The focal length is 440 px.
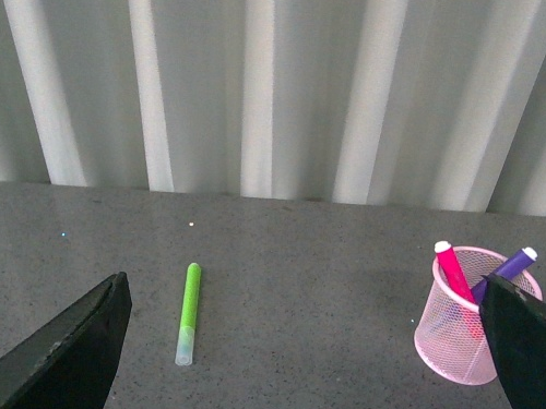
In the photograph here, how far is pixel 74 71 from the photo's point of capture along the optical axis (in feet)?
1.932

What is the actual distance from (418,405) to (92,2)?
600 mm

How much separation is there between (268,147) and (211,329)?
0.921 ft

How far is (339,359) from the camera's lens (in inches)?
16.74

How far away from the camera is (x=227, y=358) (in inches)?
16.42

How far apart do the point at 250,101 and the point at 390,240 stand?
0.271 meters

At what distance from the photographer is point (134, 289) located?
49.0cm

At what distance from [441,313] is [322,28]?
0.378 metres

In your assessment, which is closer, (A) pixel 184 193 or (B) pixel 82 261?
(B) pixel 82 261

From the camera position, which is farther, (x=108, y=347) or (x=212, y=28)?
(x=212, y=28)

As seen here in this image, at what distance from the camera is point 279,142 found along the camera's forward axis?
2.029 ft

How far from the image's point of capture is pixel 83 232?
22.65 inches

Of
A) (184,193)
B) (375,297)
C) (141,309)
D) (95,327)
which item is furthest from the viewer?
(184,193)

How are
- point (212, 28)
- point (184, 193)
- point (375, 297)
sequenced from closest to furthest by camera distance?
point (375, 297)
point (212, 28)
point (184, 193)

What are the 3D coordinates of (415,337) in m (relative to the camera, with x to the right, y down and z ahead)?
(0.146, 0.136, 0.449)

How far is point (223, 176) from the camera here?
712 mm

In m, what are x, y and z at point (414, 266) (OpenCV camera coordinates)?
(0.179, 0.079, 0.557)

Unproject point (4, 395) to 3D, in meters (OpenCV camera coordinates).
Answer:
(-0.039, 0.028, 0.061)

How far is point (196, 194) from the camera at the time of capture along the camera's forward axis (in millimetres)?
676

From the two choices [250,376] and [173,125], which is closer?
[250,376]

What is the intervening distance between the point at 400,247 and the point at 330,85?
244 millimetres

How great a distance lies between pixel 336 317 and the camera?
0.472m

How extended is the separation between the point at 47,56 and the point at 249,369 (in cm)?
46.8
